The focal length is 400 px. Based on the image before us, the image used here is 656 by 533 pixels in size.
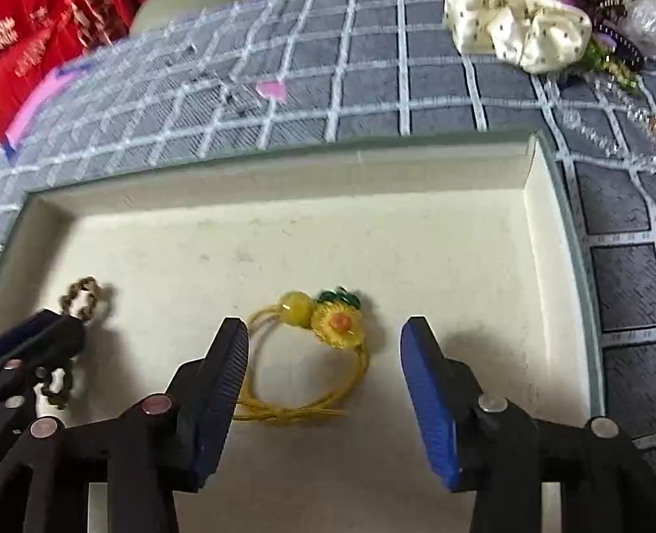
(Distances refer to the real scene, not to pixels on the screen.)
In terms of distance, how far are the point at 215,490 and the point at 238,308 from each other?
3.00 inches

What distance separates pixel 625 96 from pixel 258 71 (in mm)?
236

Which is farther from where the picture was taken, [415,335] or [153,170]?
[153,170]

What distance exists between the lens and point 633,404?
108 millimetres

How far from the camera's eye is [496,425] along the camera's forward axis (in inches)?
2.84

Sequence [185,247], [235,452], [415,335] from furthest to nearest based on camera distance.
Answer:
[185,247]
[235,452]
[415,335]

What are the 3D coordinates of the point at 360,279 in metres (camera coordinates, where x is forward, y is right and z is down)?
(0.157, 0.013, 0.005)

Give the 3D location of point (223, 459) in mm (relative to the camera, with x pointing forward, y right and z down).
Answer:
(135, -39, 74)

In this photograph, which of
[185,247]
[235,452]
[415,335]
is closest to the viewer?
[415,335]

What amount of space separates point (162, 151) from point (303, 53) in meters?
0.115

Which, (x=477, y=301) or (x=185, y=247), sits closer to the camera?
(x=477, y=301)

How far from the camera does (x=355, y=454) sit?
127 mm

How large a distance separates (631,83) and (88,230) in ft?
1.126

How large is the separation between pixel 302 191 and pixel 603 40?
0.222 m

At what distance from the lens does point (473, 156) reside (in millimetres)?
143

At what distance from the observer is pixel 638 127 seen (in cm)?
15.4

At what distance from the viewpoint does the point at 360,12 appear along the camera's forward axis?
25.4 cm

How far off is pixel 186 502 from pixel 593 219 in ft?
0.666

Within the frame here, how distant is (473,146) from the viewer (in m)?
0.139

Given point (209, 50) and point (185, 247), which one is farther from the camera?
point (209, 50)

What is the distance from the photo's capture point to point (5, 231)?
0.250 m

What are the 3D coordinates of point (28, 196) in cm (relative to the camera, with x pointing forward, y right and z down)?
(20.1, -19.5, -4.0)

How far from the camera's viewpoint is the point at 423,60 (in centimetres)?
21.2
